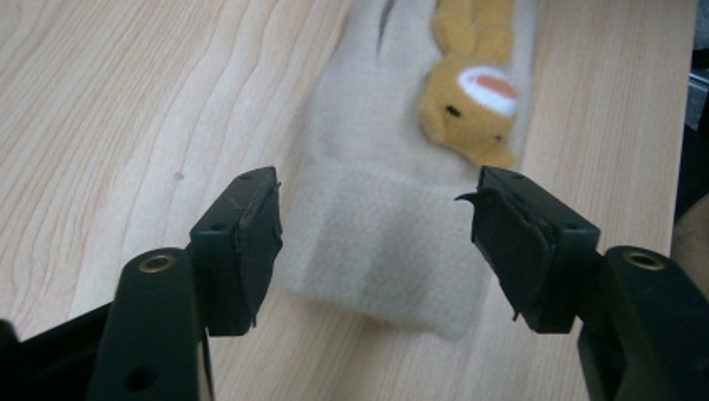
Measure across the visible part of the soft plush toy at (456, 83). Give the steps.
True span ≈ 3.0 cm
Opposite edges: (427, 83), (512, 83)
Span in pixels = 512 - 427 = 85 px
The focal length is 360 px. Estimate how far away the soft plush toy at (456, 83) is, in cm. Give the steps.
Distance = focal length · true span / span in pixels = 360 · 3.0 / 85 = 12.7 cm
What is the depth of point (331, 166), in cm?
14.8
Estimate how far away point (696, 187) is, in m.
0.25
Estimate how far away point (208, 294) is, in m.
0.08
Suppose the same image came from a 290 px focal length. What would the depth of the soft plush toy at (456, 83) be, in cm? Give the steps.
Distance = focal length · true span / span in pixels = 290 · 3.0 / 85 = 10.2 cm
